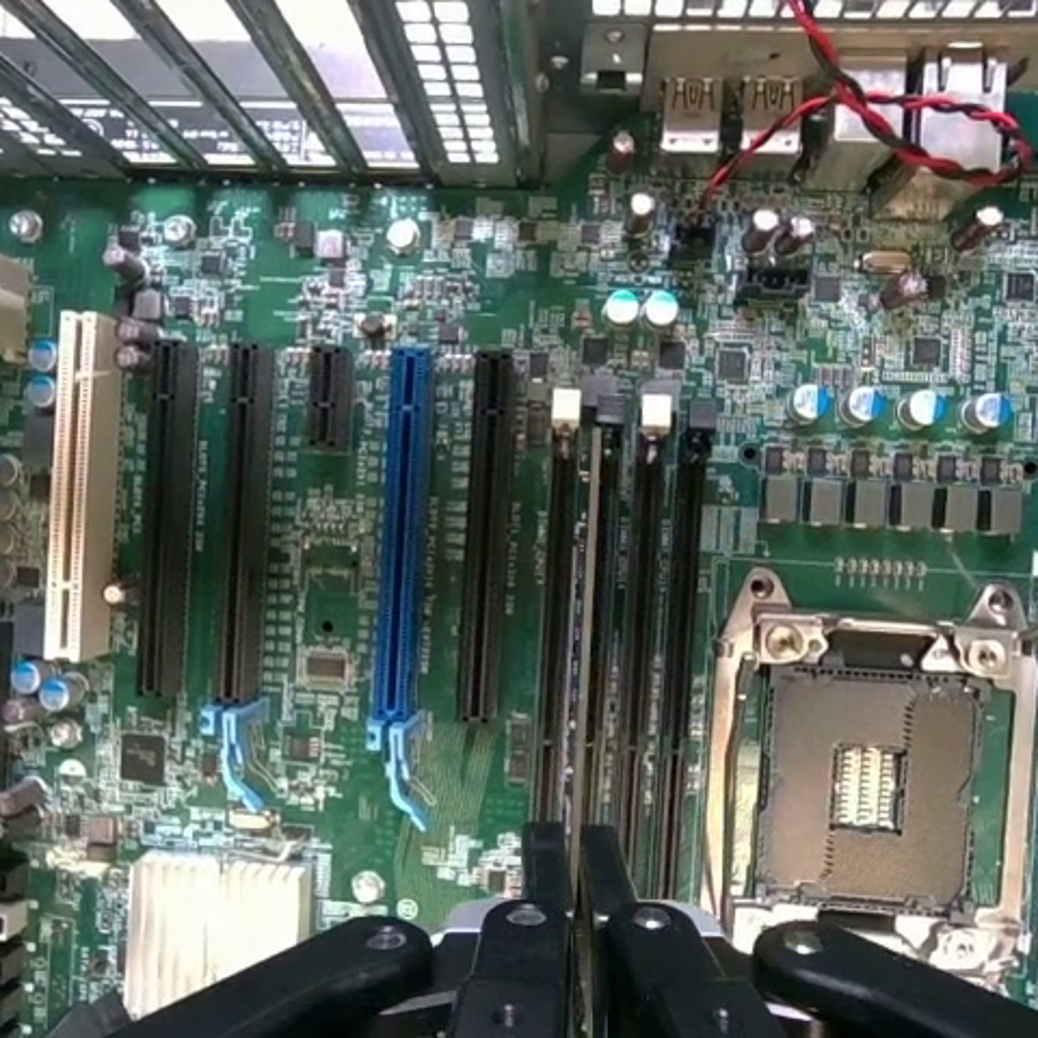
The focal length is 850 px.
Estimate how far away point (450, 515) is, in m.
0.214
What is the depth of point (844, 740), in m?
0.206
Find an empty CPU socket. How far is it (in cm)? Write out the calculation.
Position in the image: (870, 779)
Endpoints: (860, 902), (876, 675)
Size in the image = sqrt((876 - 860)**2 + (902 - 675)**2) = 228 px
Actual size ~ 5.5 cm
Depth = focal length * actual size / size in the image = 850 * 5.5 / 228 = 20.5 cm
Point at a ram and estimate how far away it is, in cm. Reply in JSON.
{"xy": [576, 649], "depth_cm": 20.9}
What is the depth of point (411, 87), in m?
0.166
